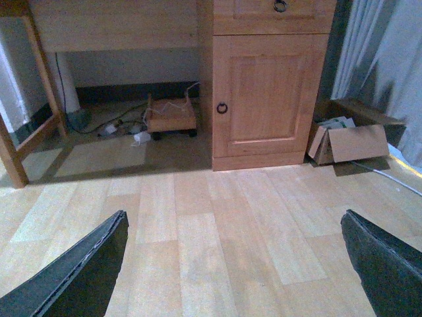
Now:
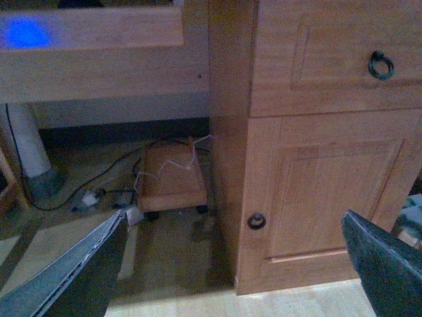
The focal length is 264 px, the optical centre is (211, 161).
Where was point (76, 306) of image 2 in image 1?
on the gripper
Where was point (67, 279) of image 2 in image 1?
on the gripper
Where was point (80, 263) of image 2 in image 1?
on the gripper
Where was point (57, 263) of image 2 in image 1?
on the gripper
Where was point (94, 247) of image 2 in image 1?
on the gripper
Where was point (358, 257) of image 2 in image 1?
on the gripper
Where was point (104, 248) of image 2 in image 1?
on the gripper
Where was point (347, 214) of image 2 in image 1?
on the gripper
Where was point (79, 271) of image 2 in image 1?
on the gripper
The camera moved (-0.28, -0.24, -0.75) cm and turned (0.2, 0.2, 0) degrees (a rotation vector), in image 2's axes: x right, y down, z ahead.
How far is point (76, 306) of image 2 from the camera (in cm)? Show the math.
Match in image 1: it moves with the camera, so can't triangulate
Depth by eye ≈ 7.0 cm
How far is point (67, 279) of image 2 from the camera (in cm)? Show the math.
Match in image 1: it moves with the camera, so can't triangulate
Depth by eye ≈ 6.7 cm
